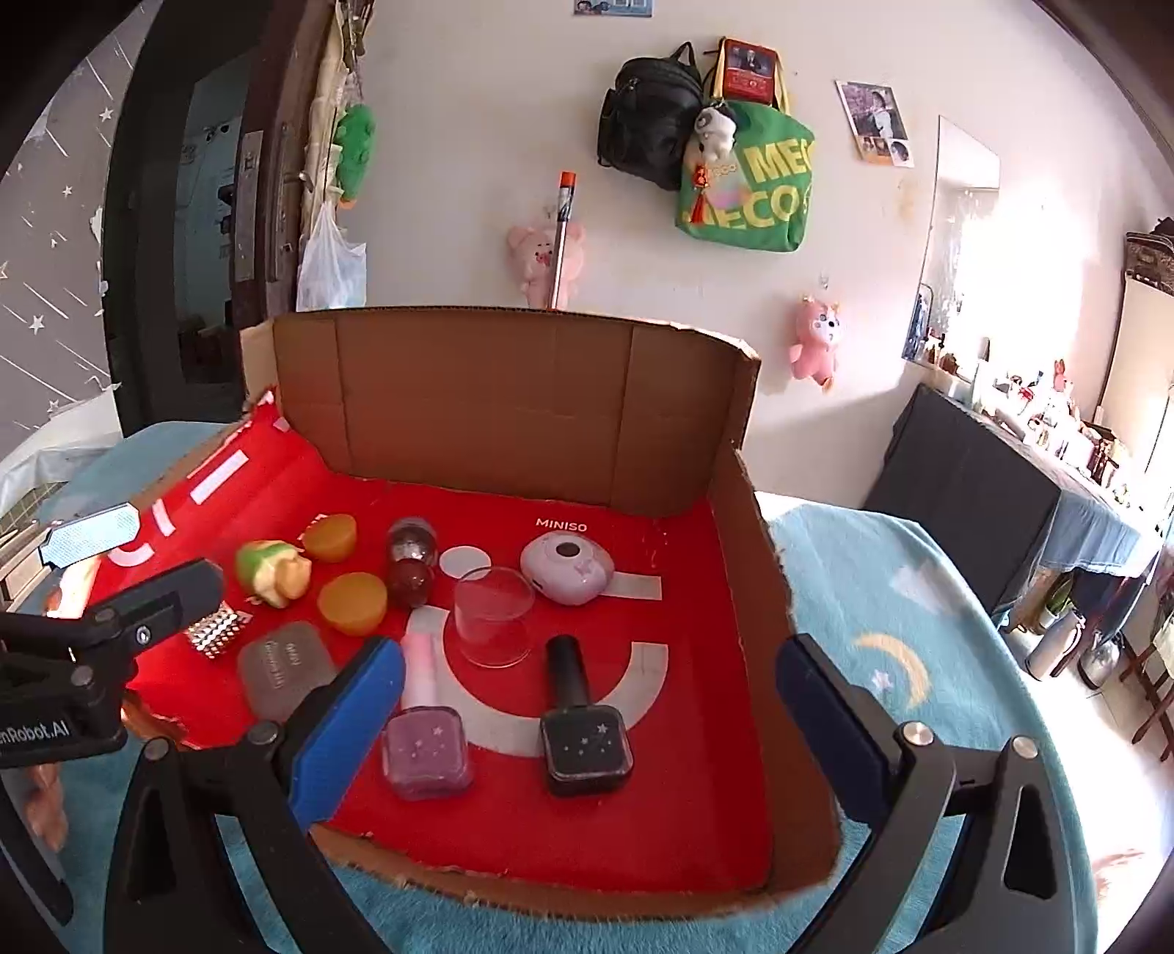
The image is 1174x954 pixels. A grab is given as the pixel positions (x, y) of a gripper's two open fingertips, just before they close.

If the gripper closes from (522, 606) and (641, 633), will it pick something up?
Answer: No

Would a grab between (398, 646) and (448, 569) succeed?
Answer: No

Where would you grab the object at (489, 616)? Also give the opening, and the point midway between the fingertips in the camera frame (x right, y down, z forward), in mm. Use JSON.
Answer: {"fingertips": [[437, 625], [552, 623]], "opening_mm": 58, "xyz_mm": [-47, 58, 217]}

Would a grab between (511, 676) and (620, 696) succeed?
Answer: No

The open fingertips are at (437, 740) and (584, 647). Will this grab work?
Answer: No

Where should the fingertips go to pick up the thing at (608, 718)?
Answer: [[511, 721], [633, 711]]

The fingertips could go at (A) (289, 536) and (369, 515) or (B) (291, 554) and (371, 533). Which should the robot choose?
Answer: B

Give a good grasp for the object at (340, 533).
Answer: [[291, 559], [374, 536]]

